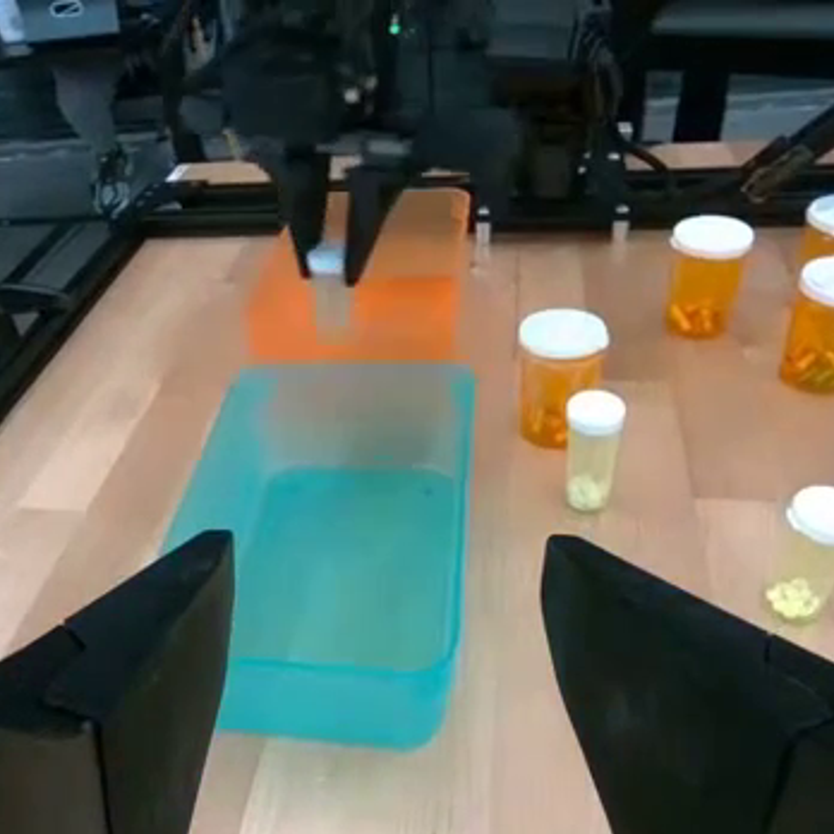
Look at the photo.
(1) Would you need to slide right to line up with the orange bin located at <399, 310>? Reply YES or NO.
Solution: YES
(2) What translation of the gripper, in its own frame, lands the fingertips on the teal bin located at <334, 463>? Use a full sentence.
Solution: You'd move 5 millimeters to the left, 111 millimeters down and 320 millimeters forward.
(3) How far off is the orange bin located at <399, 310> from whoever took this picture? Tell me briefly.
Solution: About 466 millimeters from the camera.
